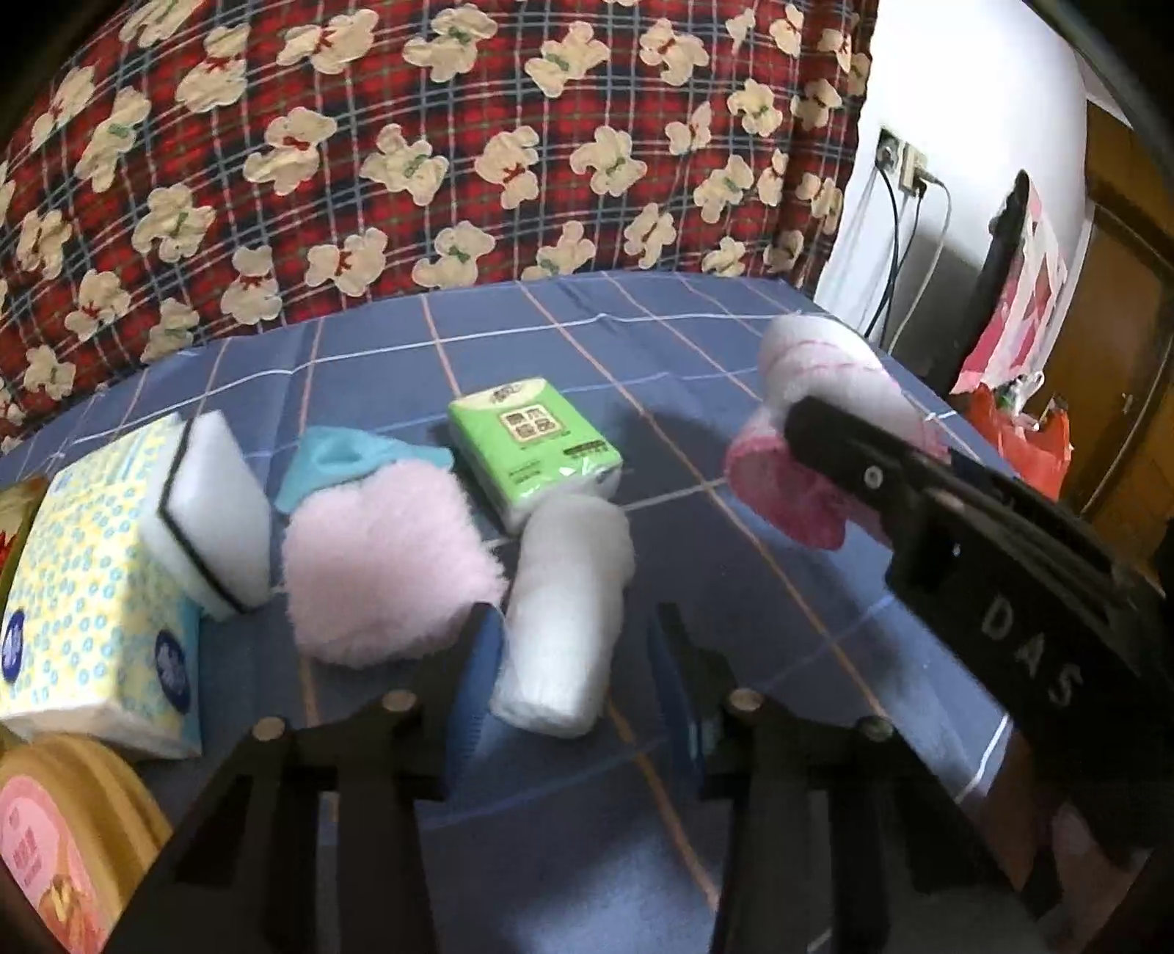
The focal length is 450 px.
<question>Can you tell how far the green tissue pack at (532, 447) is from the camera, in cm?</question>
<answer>Around 17.0 cm.</answer>
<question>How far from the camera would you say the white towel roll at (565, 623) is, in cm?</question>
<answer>The depth is 11.3 cm.</answer>
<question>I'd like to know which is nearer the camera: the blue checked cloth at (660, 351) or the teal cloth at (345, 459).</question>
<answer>I'd say the teal cloth.</answer>
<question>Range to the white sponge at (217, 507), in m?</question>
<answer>Looks like 0.112 m.</answer>
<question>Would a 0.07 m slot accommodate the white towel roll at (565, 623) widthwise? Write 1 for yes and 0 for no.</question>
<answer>1</answer>
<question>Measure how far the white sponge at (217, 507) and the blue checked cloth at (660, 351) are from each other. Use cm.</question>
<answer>I get 27.7 cm.</answer>
